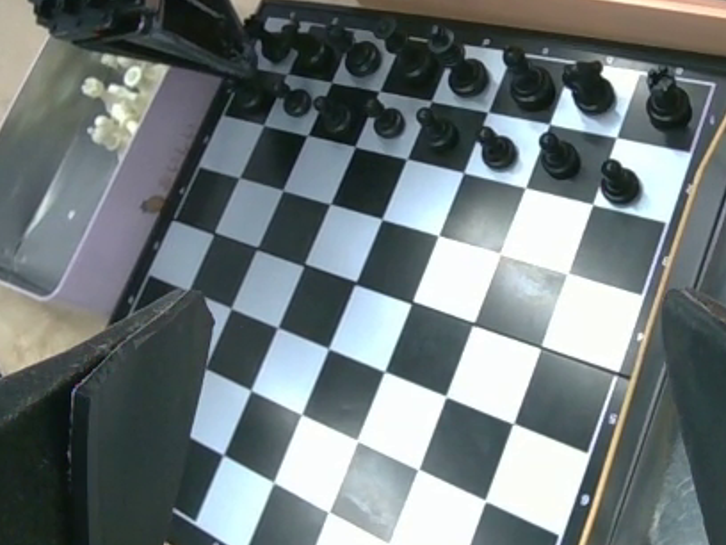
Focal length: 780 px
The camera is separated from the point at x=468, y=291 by 0.333 meters.
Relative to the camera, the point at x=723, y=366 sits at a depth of 0.114 meters.
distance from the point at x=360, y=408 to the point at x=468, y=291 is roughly 0.070 meters
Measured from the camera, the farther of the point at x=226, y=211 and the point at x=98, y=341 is the point at x=226, y=211.
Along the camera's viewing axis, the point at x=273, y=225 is 0.396 meters out.
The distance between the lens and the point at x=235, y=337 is 0.387 meters.
